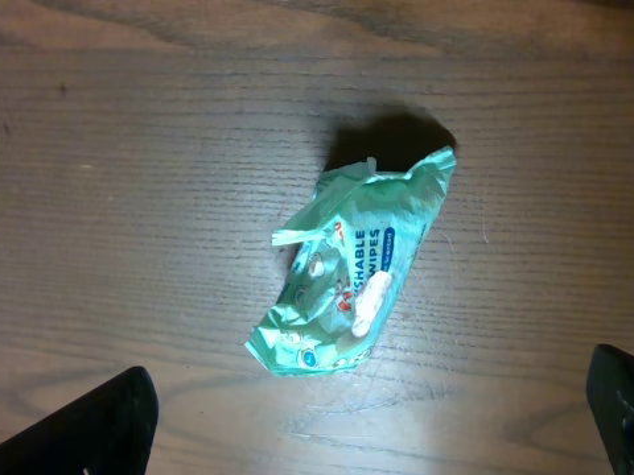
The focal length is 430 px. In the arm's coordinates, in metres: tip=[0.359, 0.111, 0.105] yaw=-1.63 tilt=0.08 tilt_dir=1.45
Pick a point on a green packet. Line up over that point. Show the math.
Green packet: pixel (363, 223)
Going straight down, the gripper lands at: (374, 252)
Gap right in the image: about -0.005 m
Gap up in the image: about 0.011 m
Image right, in the arm's axes = (cos(yaw), sin(yaw)) = (cos(-1.63), sin(-1.63)) = (-0.059, -0.998)
Image up, in the arm's axes = (-sin(yaw), cos(yaw)) = (0.998, -0.059)
Move = gap right * image right + gap up * image up = -0.005 * (-0.059, -0.998) + 0.011 * (0.998, -0.059) = (0.011, 0.004) m
New position = tip + move = (0.359, 0.111) + (0.011, 0.004) = (0.370, 0.115) m
Distance to move = sqrt(0.011^2 + 0.004^2) = 0.012 m
Lined up to begin with (within 0.02 m)? 0.012 < 0.02, so yes
